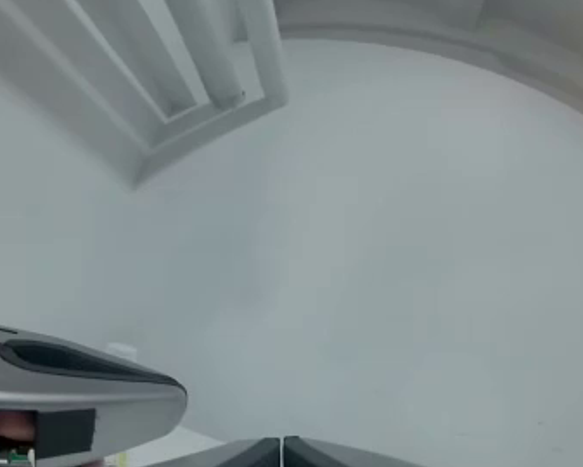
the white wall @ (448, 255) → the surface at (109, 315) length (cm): 118
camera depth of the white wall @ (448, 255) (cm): 75
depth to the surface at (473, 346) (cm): 63
